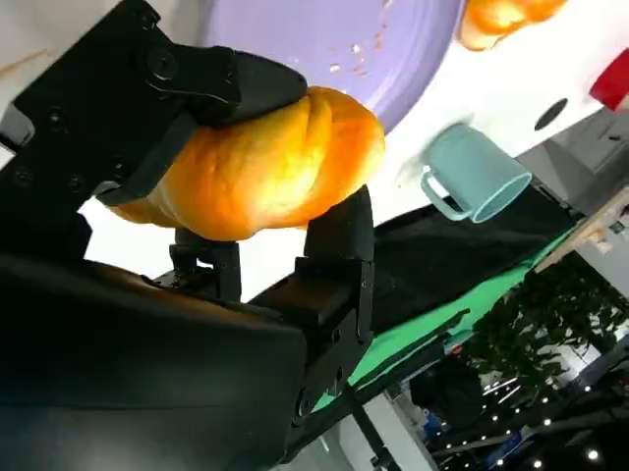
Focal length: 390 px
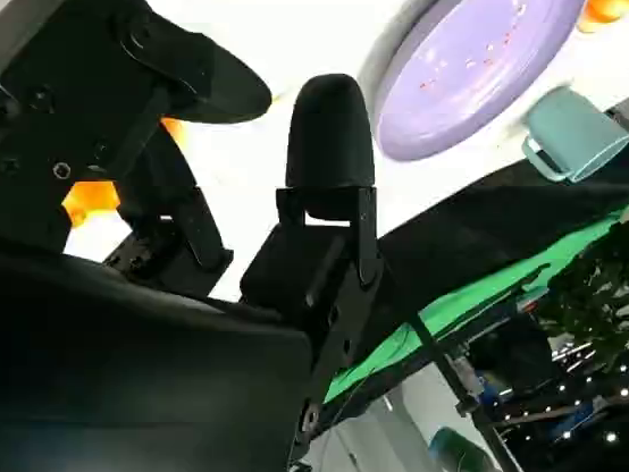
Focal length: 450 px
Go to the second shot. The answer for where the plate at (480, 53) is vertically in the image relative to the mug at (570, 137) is up.
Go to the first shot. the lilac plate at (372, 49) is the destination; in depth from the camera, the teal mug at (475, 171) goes closer
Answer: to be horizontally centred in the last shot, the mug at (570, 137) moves left.
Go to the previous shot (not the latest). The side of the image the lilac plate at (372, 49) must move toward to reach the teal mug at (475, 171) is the right.
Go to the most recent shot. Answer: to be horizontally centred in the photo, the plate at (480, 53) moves left.
